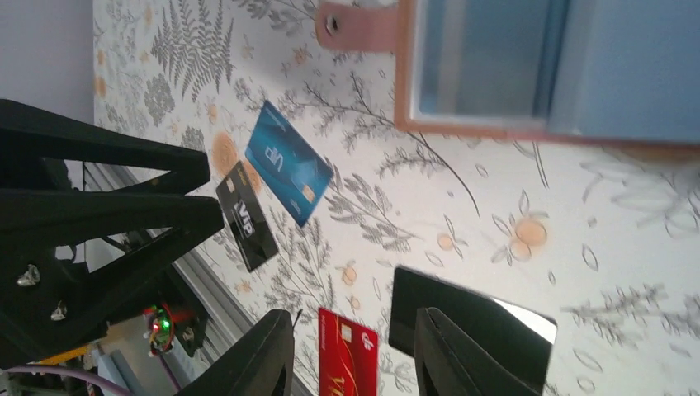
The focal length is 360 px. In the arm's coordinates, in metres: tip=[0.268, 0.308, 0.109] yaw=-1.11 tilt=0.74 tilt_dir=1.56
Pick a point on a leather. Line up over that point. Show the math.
Leather: pixel (366, 32)
Going straight down, the gripper lands at: (491, 248)
Error right in the picture ~ -0.071 m
Error up in the picture ~ 0.113 m
Picture right, in the arm's axes = (cos(yaw), sin(yaw)) = (cos(-1.11), sin(-1.11)) = (0.445, -0.896)
Picture up, in the arm's axes = (-sin(yaw), cos(yaw)) = (0.896, 0.445)
Move = error right * picture right + error up * picture up = -0.071 * (0.445, -0.896) + 0.113 * (0.896, 0.445) = (0.070, 0.114) m
Target = tip + move = (0.268, 0.308) + (0.070, 0.114) = (0.338, 0.422) m
Distance to move = sqrt(0.070**2 + 0.114**2) = 0.134 m
Lined up before moving (within 0.02 m)? 0.134 >= 0.02, so no
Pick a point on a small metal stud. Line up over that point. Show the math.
Small metal stud: pixel (30, 278)
Going straight down, the gripper lands at: (491, 248)
Error right in the picture ~ -0.094 m
Error up in the picture ~ 0.009 m (as if seen from straight overhead; perspective puts the point's pixel below the landing spot)
Picture right, in the arm's axes = (cos(yaw), sin(yaw)) = (cos(-1.11), sin(-1.11)) = (0.445, -0.896)
Picture up, in the arm's axes = (-sin(yaw), cos(yaw)) = (0.896, 0.445)
Move = error right * picture right + error up * picture up = -0.094 * (0.445, -0.896) + 0.009 * (0.896, 0.445) = (-0.034, 0.088) m
Target = tip + move = (0.268, 0.308) + (-0.034, 0.088) = (0.234, 0.396) m
Distance to move = sqrt((-0.034)**2 + 0.088**2) = 0.094 m
Lined up before moving (within 0.02 m)? 0.094 >= 0.02, so no
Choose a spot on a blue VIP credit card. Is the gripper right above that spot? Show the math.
Blue VIP credit card: pixel (295, 172)
Going straight down, the gripper lands at: (491, 248)
Error right in the picture ~ -0.139 m
Error up in the picture ~ 0.034 m
Picture right, in the arm's axes = (cos(yaw), sin(yaw)) = (cos(-1.11), sin(-1.11)) = (0.445, -0.896)
Picture up, in the arm's axes = (-sin(yaw), cos(yaw)) = (0.896, 0.445)
Move = error right * picture right + error up * picture up = -0.139 * (0.445, -0.896) + 0.034 * (0.896, 0.445) = (-0.031, 0.140) m
Target = tip + move = (0.268, 0.308) + (-0.031, 0.140) = (0.237, 0.448) m
Distance to move = sqrt((-0.031)**2 + 0.140**2) = 0.143 m
Lined up (within 0.02 m)? 0.143 >= 0.02, so no
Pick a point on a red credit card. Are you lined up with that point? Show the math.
Red credit card: pixel (348, 341)
Going straight down, the gripper lands at: (491, 248)
Error right in the picture ~ -0.095 m
Error up in the picture ~ -0.081 m
Picture right, in the arm's axes = (cos(yaw), sin(yaw)) = (cos(-1.11), sin(-1.11)) = (0.445, -0.896)
Picture up, in the arm's axes = (-sin(yaw), cos(yaw)) = (0.896, 0.445)
Move = error right * picture right + error up * picture up = -0.095 * (0.445, -0.896) + (-0.081) * (0.896, 0.445) = (-0.115, 0.049) m
Target = tip + move = (0.268, 0.308) + (-0.115, 0.049) = (0.153, 0.357) m
Distance to move = sqrt((-0.115)**2 + 0.049**2) = 0.125 m
Lined up (within 0.02 m)? 0.125 >= 0.02, so no
